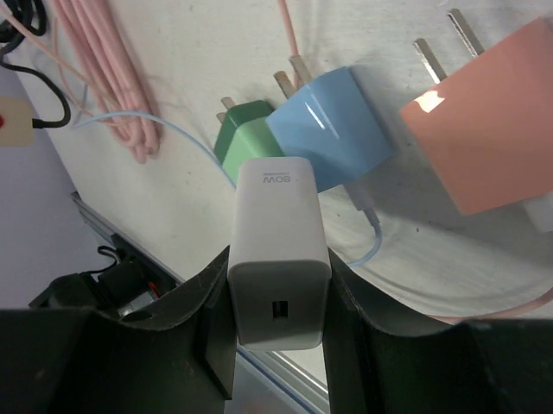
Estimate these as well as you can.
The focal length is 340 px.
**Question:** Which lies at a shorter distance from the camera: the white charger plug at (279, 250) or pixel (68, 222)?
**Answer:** white charger plug at (279, 250)

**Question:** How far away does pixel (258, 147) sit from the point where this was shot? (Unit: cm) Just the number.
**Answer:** 16.8

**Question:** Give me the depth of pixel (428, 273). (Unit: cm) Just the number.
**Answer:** 16.5

